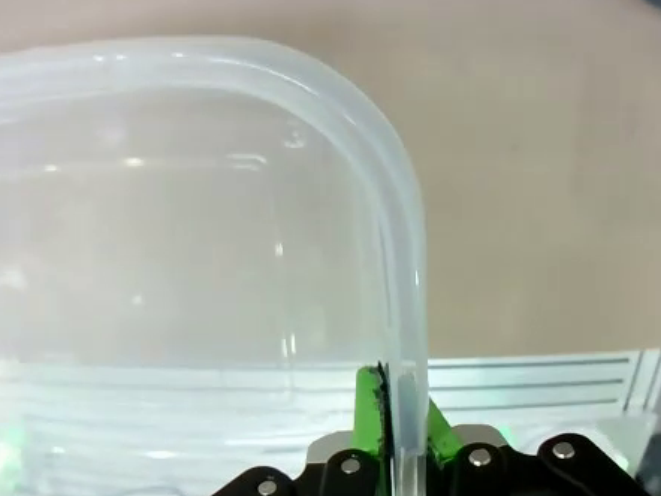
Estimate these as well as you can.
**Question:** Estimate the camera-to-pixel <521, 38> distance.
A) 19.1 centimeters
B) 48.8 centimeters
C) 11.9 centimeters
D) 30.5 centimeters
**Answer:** D

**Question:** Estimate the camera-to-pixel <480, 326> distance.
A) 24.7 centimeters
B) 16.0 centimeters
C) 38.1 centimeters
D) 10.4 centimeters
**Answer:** C

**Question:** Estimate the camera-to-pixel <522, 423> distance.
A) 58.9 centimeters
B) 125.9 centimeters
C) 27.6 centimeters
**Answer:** A

